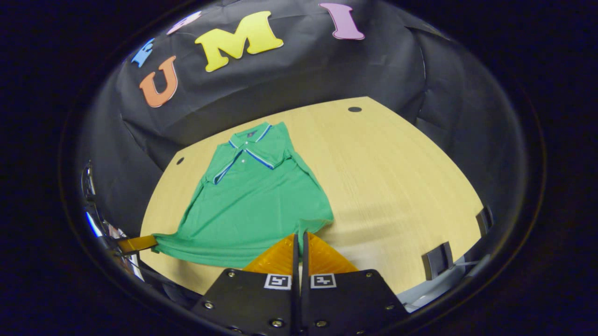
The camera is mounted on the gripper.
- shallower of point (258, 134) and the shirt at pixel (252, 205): shirt at pixel (252, 205)
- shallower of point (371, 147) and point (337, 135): point (371, 147)
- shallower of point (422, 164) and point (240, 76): point (422, 164)
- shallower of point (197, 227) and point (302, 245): point (302, 245)
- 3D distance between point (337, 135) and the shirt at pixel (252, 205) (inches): 13
